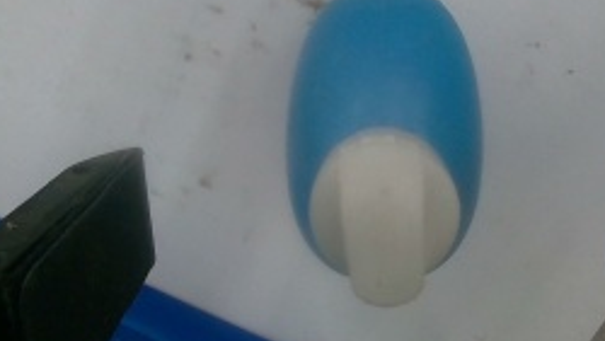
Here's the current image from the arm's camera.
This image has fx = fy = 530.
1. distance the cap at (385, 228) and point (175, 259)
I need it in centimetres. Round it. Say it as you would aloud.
twenty-six centimetres
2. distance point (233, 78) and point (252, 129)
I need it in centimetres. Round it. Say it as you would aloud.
three centimetres
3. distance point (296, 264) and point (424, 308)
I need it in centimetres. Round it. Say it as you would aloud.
eight centimetres
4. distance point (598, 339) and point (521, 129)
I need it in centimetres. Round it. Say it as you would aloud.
twenty-seven centimetres
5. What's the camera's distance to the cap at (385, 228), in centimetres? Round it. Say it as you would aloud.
eleven centimetres
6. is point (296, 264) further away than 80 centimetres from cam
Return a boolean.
false
